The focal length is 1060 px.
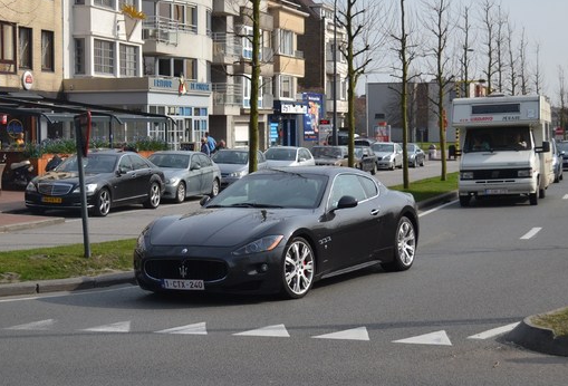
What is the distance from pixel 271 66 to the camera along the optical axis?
71718 millimetres

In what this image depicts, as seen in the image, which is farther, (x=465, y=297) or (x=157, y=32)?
(x=157, y=32)

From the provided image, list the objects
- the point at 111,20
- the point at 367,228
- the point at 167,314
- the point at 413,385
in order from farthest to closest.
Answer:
the point at 111,20 → the point at 367,228 → the point at 167,314 → the point at 413,385

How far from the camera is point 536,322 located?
9.01 meters

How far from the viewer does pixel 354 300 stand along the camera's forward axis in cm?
1157

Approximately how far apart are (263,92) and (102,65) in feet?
80.6

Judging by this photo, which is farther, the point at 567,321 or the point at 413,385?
the point at 567,321

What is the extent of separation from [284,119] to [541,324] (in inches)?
2696

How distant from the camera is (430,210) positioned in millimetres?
26774

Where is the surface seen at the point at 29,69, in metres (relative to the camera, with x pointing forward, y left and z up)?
(43.33, 10.50, 5.09)

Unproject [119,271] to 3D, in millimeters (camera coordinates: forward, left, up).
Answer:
(13716, 2133, -1023)

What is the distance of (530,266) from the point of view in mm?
14652

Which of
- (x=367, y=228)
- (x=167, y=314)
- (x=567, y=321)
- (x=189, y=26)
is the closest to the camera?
(x=567, y=321)

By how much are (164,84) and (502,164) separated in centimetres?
2601

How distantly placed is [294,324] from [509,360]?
241 centimetres

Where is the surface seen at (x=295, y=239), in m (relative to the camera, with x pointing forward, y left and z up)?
(11.60, -0.12, -0.51)

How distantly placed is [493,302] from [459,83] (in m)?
37.4

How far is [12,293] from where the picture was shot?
12325 millimetres

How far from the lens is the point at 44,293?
1243 cm

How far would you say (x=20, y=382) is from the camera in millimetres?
7563

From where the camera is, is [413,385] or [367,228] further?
[367,228]

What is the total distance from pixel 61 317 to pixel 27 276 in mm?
2513

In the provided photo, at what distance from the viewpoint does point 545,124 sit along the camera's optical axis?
29.9 m
